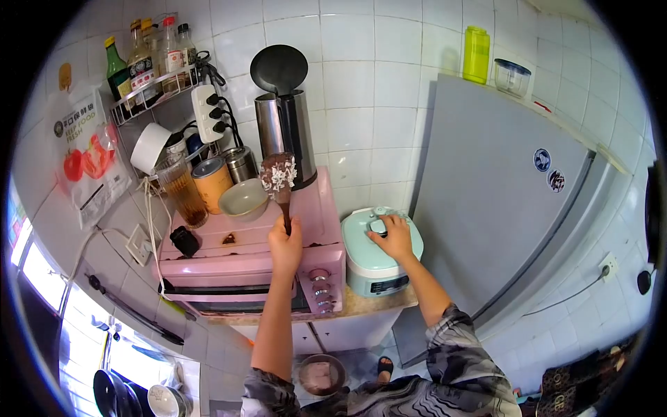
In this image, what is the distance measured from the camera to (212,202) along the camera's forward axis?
49.0 centimetres

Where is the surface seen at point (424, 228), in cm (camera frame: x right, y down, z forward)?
(33.8, 5.3, 78.5)

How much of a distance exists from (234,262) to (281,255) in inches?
5.36

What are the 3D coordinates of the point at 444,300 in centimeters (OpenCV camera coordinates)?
(22.4, 18.0, 38.3)

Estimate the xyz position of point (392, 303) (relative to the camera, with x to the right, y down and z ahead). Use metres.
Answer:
(0.184, 0.297, 0.657)

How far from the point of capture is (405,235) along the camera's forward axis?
53.7cm

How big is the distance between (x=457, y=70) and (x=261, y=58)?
595mm

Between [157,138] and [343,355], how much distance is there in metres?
1.443

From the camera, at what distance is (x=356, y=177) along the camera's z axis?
2.526 ft

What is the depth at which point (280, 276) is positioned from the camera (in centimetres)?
35.7

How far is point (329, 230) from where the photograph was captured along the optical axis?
466mm

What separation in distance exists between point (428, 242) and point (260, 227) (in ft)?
1.994

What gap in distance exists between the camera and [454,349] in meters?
0.260

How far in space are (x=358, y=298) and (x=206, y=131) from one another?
2.298 feet

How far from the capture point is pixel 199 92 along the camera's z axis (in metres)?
0.410

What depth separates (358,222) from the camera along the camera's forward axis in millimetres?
640

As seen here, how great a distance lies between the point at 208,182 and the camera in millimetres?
460
